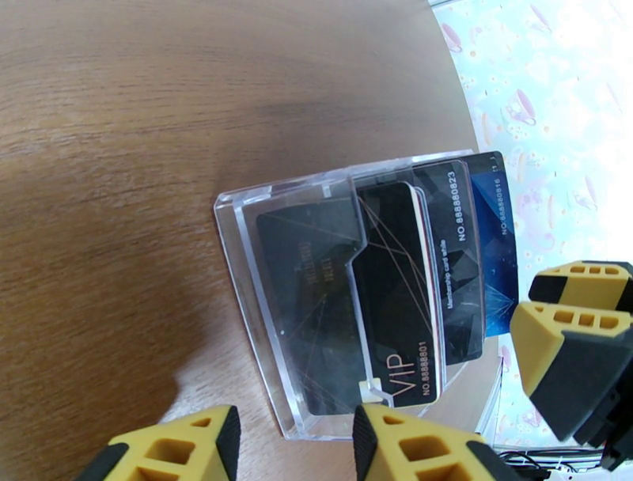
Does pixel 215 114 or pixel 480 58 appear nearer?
pixel 215 114

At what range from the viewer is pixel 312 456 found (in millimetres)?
139

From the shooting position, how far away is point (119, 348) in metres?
0.084

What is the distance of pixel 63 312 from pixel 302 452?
11.9cm

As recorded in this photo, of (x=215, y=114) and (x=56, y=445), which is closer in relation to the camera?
(x=56, y=445)

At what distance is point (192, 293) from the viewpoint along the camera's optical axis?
0.105m

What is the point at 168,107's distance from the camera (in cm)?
10.1

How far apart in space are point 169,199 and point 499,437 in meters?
0.859

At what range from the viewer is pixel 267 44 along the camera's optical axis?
13.6cm

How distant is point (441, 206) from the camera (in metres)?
0.107

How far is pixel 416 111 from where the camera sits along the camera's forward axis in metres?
0.260

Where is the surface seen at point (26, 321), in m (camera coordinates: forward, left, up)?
(0.064, 0.075, -0.020)

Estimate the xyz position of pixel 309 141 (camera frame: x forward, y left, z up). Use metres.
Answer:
(0.153, -0.003, 0.051)

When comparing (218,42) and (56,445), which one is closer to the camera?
(56,445)

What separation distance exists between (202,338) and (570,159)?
0.604 m

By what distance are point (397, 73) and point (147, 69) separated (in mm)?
217

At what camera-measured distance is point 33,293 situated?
6.6 cm
